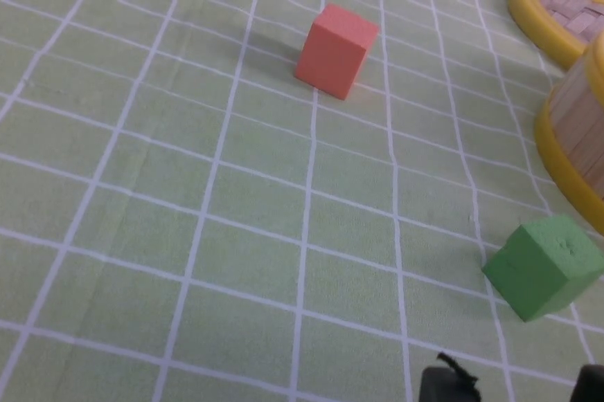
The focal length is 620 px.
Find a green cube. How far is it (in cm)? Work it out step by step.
Location: (546, 266)
Endpoints: (506, 300), (582, 230)
Size in the image = sqrt((582 - 506)^2 + (300 - 230)^2) = 103 px
Actual size: about 4.9 cm
Depth = focal length * actual size / size in the image = 620 * 4.9 / 103 = 29.5 cm
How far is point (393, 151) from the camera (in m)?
0.363
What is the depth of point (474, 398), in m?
0.102
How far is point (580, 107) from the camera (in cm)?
38.7
